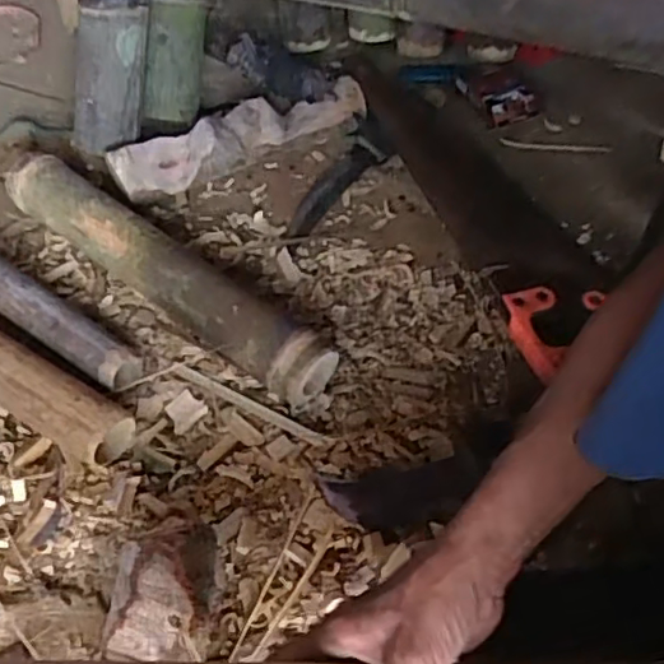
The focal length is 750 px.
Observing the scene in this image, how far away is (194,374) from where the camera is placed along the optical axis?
0.713 meters

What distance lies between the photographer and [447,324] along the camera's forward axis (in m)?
0.752

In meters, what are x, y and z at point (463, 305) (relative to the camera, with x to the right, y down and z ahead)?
(0.133, -0.027, 0.765)

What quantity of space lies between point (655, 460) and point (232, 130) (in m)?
0.625

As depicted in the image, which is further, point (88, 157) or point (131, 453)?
point (88, 157)

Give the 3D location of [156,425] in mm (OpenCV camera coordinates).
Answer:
(-162, 86, 682)

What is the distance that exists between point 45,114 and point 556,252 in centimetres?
63.9

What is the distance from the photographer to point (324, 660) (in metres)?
0.440

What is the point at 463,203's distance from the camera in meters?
0.849

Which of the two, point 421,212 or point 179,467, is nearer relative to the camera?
point 179,467

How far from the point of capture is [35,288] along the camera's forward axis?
72.0 centimetres

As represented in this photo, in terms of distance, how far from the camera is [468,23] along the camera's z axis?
2.317 feet

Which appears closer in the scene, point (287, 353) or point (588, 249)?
point (287, 353)

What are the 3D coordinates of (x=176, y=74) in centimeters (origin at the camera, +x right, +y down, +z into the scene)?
(-17.8, -29.4, 86.0)

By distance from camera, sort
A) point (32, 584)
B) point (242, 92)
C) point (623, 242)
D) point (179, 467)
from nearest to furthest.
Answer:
1. point (32, 584)
2. point (179, 467)
3. point (623, 242)
4. point (242, 92)

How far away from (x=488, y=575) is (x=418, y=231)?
1.523 feet

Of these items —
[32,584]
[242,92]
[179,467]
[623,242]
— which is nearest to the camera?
[32,584]

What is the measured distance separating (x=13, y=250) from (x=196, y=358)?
0.847 feet

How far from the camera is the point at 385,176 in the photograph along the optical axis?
0.868 m

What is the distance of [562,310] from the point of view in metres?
0.747

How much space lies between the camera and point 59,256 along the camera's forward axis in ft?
2.626

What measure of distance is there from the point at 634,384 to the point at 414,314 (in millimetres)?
403

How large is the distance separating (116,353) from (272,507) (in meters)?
0.200
